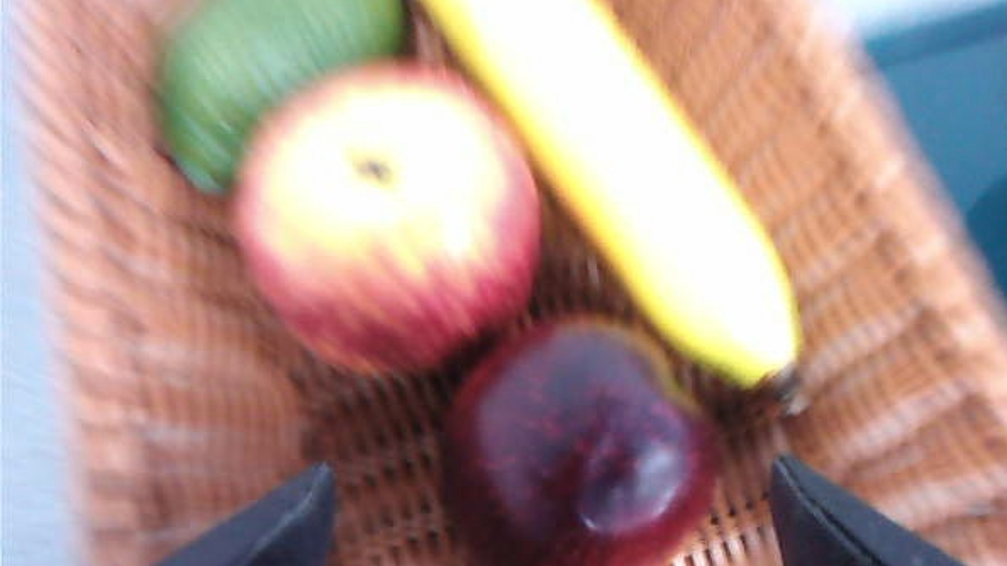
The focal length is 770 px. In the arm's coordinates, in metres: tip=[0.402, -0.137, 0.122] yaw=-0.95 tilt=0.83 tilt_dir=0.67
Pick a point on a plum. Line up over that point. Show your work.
Plum: pixel (577, 475)
Where the gripper would land: (568, 518)
Offset right in the image ~ 0.002 m
Offset up in the image ~ 0.007 m
Image right, in the arm's axes = (cos(yaw), sin(yaw)) = (cos(-0.95), sin(-0.95)) = (0.582, -0.813)
Image up, in the arm's axes = (-sin(yaw), cos(yaw)) = (0.813, 0.582)
Move = offset right * image right + offset up * image up = 0.002 * (0.582, -0.813) + 0.007 * (0.813, 0.582) = (0.007, 0.002) m
Target = tip + move = (0.402, -0.137) + (0.007, 0.002) = (0.409, -0.135) m
Distance to move = sqrt(0.007**2 + 0.002**2) = 0.007 m
Lined up before the move (within 0.02 m)? 0.007 < 0.02, so yes
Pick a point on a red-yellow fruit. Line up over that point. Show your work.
Red-yellow fruit: pixel (387, 212)
Where the gripper would land: (568, 518)
Offset right in the image ~ -0.037 m
Offset up in the image ~ 0.060 m
Image right, in the arm's axes = (cos(yaw), sin(yaw)) = (cos(-0.95), sin(-0.95)) = (0.582, -0.813)
Image up, in the arm's axes = (-sin(yaw), cos(yaw)) = (0.813, 0.582)
Move = offset right * image right + offset up * image up = -0.037 * (0.582, -0.813) + 0.060 * (0.813, 0.582) = (0.027, 0.065) m
Target = tip + move = (0.402, -0.137) + (0.027, 0.065) = (0.429, -0.072) m
Distance to move = sqrt(0.027**2 + 0.065**2) = 0.070 m
Lined up before the move (within 0.02 m)? 0.070 >= 0.02, so no
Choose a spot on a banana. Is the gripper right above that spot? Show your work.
Banana: pixel (577, 110)
Where the gripper would land: (568, 518)
Offset right in the image ~ 0.003 m
Offset up in the image ~ 0.102 m
Image right, in the arm's axes = (cos(yaw), sin(yaw)) = (cos(-0.95), sin(-0.95)) = (0.582, -0.813)
Image up, in the arm's axes = (-sin(yaw), cos(yaw)) = (0.813, 0.582)
Move = offset right * image right + offset up * image up = 0.003 * (0.582, -0.813) + 0.102 * (0.813, 0.582) = (0.085, 0.057) m
Target = tip + move = (0.402, -0.137) + (0.085, 0.057) = (0.487, -0.080) m
Distance to move = sqrt(0.085**2 + 0.057**2) = 0.102 m
Lined up (within 0.02 m)? 0.102 >= 0.02, so no
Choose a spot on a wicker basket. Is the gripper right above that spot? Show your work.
Wicker basket: pixel (882, 399)
Where the gripper would land: (568, 518)
Offset right in the image ~ 0.073 m
Offset up in the image ~ 0.032 m
Image right, in the arm's axes = (cos(yaw), sin(yaw)) = (cos(-0.95), sin(-0.95)) = (0.582, -0.813)
Image up, in the arm's axes = (-sin(yaw), cos(yaw)) = (0.813, 0.582)
Move = offset right * image right + offset up * image up = 0.073 * (0.582, -0.813) + 0.032 * (0.813, 0.582) = (0.069, -0.041) m
Target = tip + move = (0.402, -0.137) + (0.069, -0.041) = (0.471, -0.178) m
Distance to move = sqrt(0.069**2 + (-0.041)**2) = 0.080 m
Lined up (within 0.02 m)? 0.080 >= 0.02, so no
